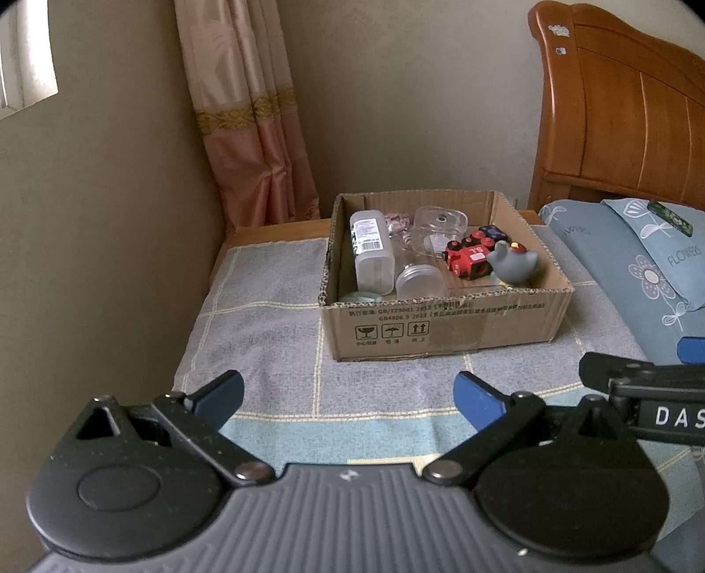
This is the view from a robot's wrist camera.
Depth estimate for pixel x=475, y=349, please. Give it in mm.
Depth: 328 mm.
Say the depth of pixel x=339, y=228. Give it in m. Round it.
Estimated at 0.44 m.
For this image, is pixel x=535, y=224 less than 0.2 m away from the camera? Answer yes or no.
no
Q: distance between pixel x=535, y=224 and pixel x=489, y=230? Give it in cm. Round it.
That's roughly 17 cm.
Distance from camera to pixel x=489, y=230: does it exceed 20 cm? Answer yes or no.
yes
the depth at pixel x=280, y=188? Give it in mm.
740 mm or so.
